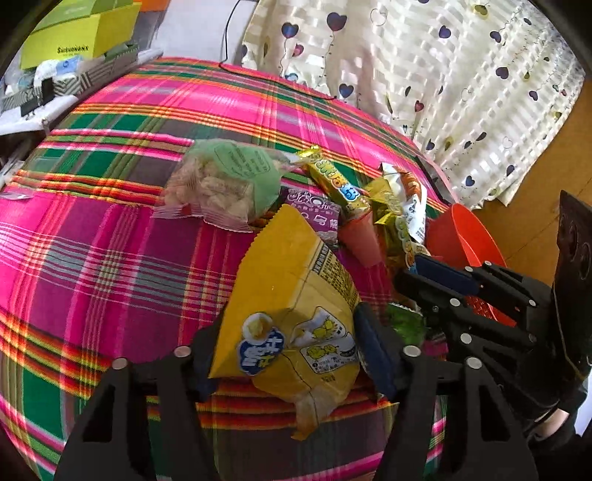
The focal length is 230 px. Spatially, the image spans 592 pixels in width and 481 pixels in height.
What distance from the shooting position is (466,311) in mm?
100

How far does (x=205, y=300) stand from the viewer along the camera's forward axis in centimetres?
12.7

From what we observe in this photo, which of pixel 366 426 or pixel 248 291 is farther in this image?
pixel 366 426

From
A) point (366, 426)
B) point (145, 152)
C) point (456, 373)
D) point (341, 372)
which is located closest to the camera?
point (456, 373)

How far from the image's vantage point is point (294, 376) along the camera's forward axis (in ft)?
0.307

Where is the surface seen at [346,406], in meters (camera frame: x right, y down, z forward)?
(0.035, 0.105, 0.122)

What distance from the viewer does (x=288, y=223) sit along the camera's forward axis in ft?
0.376

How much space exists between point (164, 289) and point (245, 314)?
7.0 centimetres

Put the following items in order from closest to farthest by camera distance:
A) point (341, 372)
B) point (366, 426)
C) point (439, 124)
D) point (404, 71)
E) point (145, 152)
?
point (341, 372)
point (366, 426)
point (145, 152)
point (404, 71)
point (439, 124)

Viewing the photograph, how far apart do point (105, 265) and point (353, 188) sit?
0.715 feet

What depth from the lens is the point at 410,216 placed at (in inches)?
8.50

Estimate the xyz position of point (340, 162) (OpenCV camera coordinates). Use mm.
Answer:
(62, -115, 284)

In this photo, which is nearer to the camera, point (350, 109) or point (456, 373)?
point (456, 373)

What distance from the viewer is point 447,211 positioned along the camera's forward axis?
242 mm

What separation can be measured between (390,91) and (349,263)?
2.064ft

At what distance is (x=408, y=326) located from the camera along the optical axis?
0.448ft

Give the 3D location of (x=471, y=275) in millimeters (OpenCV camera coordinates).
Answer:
(130, 20, 129)

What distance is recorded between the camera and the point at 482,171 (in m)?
0.681

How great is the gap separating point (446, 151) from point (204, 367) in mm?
992

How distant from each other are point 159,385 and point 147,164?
0.179 meters

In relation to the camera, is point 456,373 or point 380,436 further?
point 380,436

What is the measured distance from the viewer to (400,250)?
135mm
